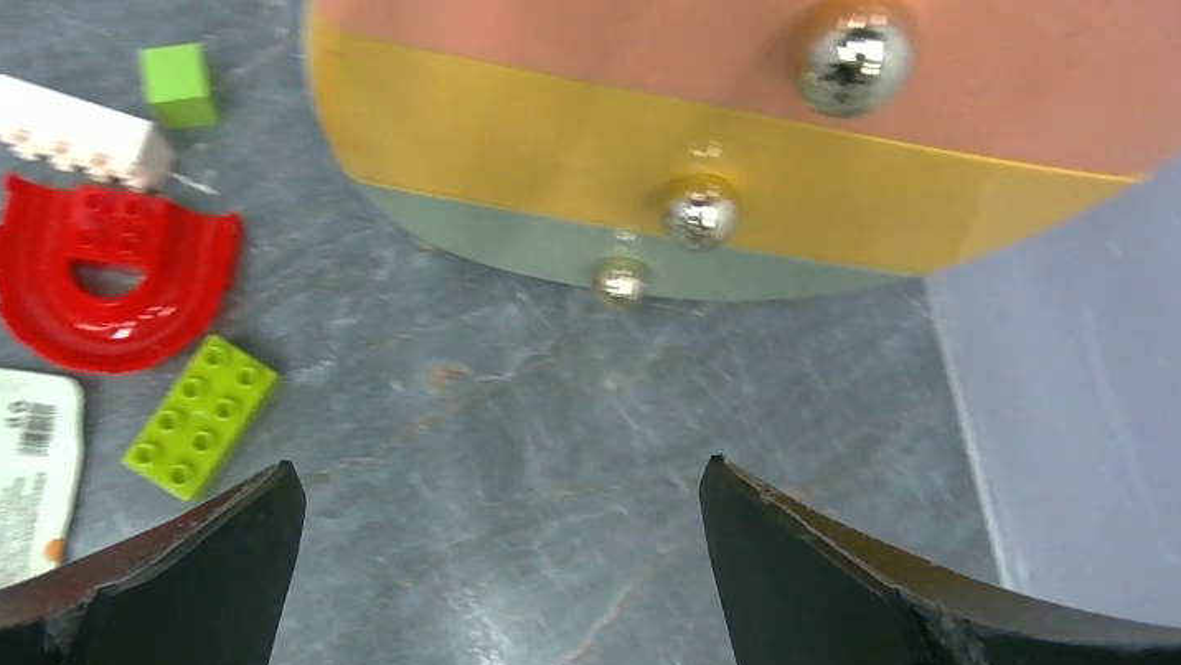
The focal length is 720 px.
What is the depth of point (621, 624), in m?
0.328
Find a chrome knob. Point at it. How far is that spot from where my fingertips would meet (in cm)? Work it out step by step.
Where the fingertips would meet: pixel (500, 479), depth ≈ 15.0 cm
Chrome knob: pixel (858, 48), depth ≈ 13.2 cm
Ahead = object depth − fingertip depth = 13.2 − 15.0 = -1.8 cm
Right of the fingertips ≈ 6.7 cm
Down from the fingertips ≈ -8.2 cm
Distance = √(ahead² + right² + down²) = √((-1.8)² + 6.7² + (-8.2)²) = 10.7 cm
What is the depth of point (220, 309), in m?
0.320
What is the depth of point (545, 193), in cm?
22.5
